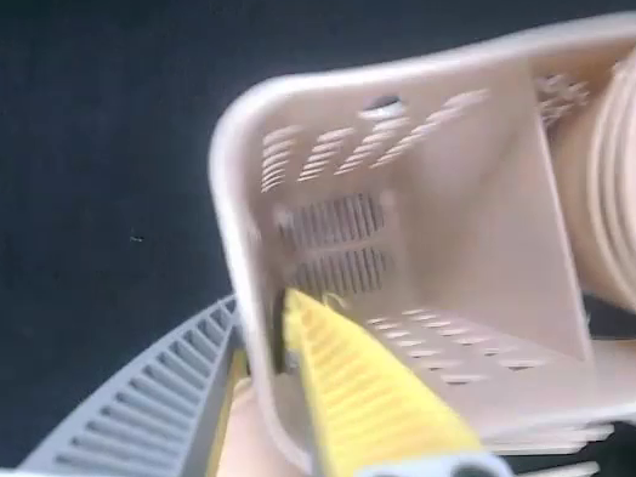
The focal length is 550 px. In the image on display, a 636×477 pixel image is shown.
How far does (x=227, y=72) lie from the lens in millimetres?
254

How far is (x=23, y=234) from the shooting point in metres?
0.243

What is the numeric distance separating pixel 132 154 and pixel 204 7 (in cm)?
7.6

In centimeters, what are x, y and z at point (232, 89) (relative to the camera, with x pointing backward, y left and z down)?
(-25.4, 4.0, -6.9)

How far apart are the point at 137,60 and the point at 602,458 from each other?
29.2 cm

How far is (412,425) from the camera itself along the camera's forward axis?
0.090m

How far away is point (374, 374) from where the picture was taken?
0.104 metres

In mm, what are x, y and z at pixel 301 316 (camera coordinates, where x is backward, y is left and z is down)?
(-128, 4, 18)

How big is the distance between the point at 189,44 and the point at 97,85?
0.046m

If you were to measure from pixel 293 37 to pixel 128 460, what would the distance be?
219mm

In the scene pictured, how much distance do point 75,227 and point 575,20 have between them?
0.260 metres

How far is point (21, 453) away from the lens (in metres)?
0.239

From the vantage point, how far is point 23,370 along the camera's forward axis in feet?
0.788

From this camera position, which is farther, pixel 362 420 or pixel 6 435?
pixel 6 435

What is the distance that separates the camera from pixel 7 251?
242mm

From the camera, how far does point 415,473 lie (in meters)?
0.077

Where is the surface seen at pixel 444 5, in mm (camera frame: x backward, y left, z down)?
(-268, -62, -113)

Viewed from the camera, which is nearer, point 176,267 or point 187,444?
point 187,444

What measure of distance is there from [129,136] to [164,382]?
17.7cm

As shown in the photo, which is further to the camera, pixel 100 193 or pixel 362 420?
pixel 100 193

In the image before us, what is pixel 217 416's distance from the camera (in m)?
0.101
